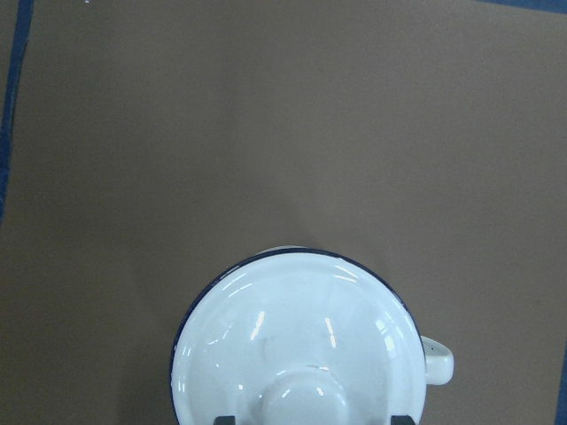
<question>Please compute the straight-line distance between pixel <216, 412> and pixel <338, 360>. In cm, please.</question>
<answer>Approximately 5.3 cm.</answer>
<question>distance from pixel <420, 159> to pixel <289, 25> (cm)?</question>
<answer>That's roughly 12.6 cm.</answer>
<question>i need the depth for pixel <216, 412>
In cm, please.</question>
<answer>I'd estimate 16.3 cm.</answer>
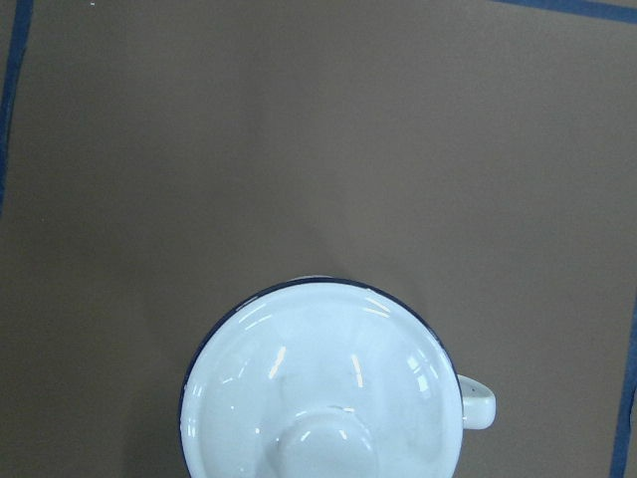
<question>Please compute the straight-line distance between pixel <153, 292> and pixel <3, 421>. In cm, please.</question>
<answer>Approximately 11.9 cm.</answer>
<question>distance from pixel <212, 125> to pixel <322, 245> (cm)?</question>
<answer>That's roughly 9.8 cm.</answer>
<question>i need the depth for pixel <515, 186>
In cm, please.</question>
<answer>I'd estimate 28.2 cm.</answer>
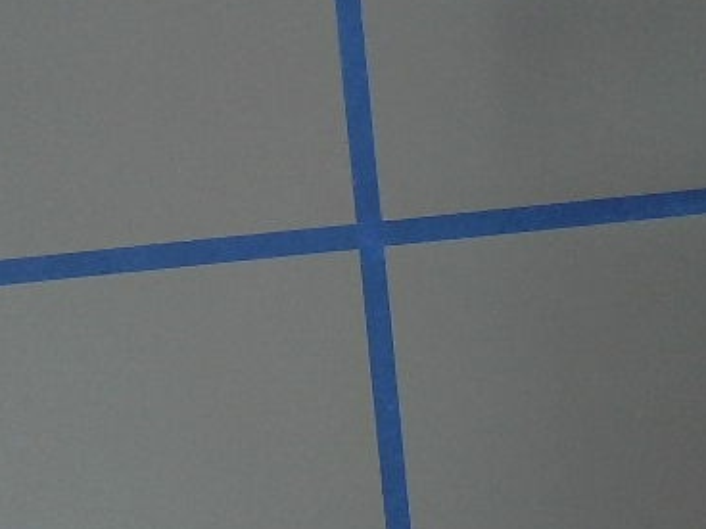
<question>Please compute the straight-line distance between pixel <632, 468> and pixel <259, 313>. In cm, please.</question>
<answer>Approximately 16.1 cm.</answer>
<question>distance from pixel <252, 190> to pixel <31, 255> (cm)?</question>
<answer>That's roughly 9.0 cm.</answer>
<question>i need the depth for pixel <252, 190>
In cm, please.</question>
<answer>I'd estimate 34.6 cm.</answer>
